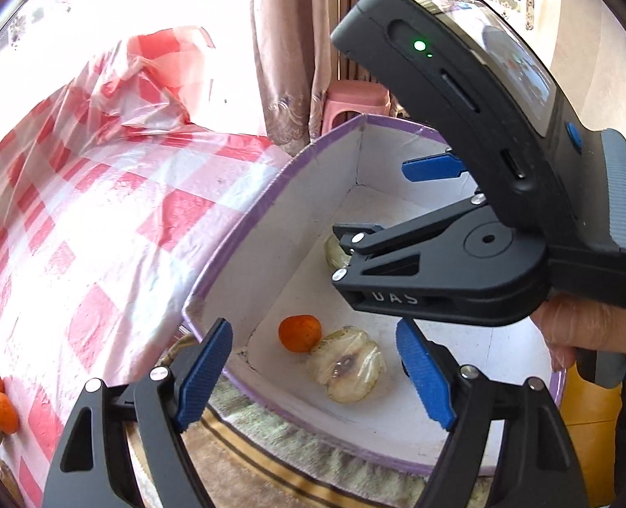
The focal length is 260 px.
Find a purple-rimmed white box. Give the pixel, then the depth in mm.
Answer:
[249,228], 180 mm

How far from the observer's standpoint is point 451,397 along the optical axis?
6.2cm

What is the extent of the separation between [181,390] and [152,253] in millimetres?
135

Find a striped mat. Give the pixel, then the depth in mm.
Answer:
(274, 459), 99 mm

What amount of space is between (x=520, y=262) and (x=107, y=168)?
41.3 centimetres

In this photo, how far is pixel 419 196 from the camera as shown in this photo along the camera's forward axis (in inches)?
13.02

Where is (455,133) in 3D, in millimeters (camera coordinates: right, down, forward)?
(35, -30, 51)

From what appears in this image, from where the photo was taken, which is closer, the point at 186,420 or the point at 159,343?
the point at 186,420

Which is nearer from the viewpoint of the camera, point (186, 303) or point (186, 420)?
point (186, 420)

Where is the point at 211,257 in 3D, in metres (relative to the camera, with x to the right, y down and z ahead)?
(-0.064, 0.002, 0.152)

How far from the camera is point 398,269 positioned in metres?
0.094

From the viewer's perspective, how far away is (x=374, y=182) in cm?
35.1

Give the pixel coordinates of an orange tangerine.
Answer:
(299,332)

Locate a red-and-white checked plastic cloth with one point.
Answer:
(88, 215)

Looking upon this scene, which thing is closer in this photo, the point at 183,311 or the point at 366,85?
the point at 183,311

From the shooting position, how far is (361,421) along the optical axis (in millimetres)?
186

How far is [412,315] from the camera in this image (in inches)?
3.39

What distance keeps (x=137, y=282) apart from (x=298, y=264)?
0.567 ft

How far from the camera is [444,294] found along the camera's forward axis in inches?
2.68

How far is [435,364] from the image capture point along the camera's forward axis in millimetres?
75

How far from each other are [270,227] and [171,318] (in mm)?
108
